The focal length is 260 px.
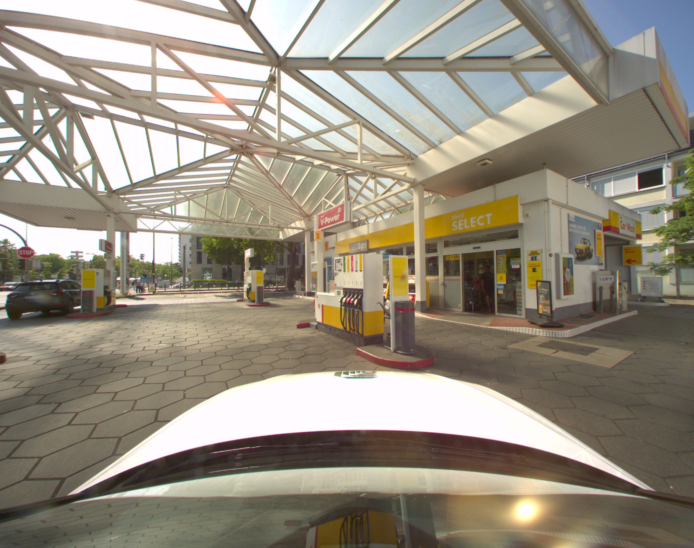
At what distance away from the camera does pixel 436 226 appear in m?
10.1

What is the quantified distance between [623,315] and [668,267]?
12073 millimetres

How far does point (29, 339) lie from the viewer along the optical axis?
6727 mm

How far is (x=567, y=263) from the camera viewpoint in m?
7.78

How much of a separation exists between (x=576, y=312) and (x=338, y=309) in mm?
7945

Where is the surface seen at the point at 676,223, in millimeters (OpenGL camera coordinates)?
(18406, 2759, -14712)

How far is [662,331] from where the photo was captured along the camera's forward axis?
6.61m

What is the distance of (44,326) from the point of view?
28.2ft

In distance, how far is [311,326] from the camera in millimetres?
7672

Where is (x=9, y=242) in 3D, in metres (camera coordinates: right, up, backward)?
(-94.14, 8.25, -71.42)

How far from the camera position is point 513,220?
7694 mm

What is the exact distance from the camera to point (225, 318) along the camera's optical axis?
9.66 metres

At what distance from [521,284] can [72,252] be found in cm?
3409

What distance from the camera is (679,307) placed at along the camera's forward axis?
1119 cm

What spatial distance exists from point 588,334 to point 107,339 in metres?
12.1

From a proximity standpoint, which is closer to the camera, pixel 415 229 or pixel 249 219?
pixel 415 229

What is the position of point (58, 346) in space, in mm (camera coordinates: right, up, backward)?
(-6794, -1683, -6008)

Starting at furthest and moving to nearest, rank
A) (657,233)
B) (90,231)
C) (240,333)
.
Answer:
(90,231), (657,233), (240,333)

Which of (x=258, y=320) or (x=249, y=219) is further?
(x=249, y=219)

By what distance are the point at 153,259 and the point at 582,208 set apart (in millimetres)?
34399

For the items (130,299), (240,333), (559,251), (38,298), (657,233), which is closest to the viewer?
(240,333)

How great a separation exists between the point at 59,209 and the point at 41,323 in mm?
6292
